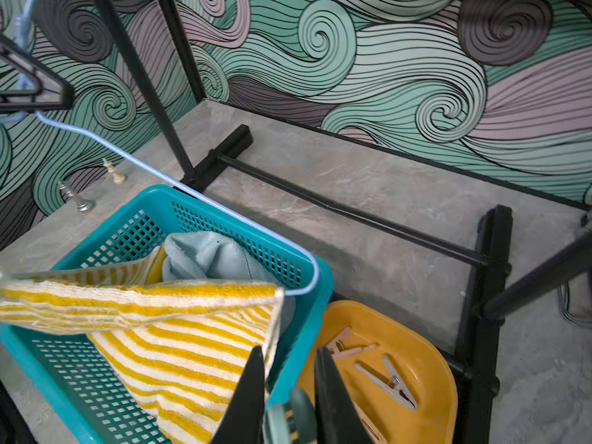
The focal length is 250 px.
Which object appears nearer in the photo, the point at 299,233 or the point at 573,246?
the point at 573,246

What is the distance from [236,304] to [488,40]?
0.540m

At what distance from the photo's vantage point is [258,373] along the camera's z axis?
0.078 metres

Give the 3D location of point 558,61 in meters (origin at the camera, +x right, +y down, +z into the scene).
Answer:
(0.397, -0.228, 0.392)

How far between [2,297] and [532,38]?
0.697m

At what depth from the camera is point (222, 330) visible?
0.287m

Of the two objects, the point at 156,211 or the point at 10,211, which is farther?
the point at 10,211

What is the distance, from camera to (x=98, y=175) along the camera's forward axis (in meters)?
0.657

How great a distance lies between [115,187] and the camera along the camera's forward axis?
1.900 ft

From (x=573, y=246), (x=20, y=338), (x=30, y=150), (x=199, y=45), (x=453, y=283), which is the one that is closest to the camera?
(x=573, y=246)

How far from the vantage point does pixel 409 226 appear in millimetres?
474

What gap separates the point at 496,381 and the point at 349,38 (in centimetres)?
58.7

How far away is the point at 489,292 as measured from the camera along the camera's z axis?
0.362 meters

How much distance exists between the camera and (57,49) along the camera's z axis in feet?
1.647

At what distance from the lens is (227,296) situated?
191 millimetres

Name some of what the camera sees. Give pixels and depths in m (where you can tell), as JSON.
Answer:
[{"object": "mint-teal clothespin", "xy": [288, 416]}, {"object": "yellow-and-white striped towel", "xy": [170, 346], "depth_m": 0.283}, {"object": "orange tray", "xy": [428, 349], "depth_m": 0.298}, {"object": "light-blue towel", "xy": [209, 256], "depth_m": 0.335}]

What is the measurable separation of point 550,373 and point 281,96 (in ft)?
2.379

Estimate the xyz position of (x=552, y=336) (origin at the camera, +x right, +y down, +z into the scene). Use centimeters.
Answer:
(35.3, 14.8, 36.0)
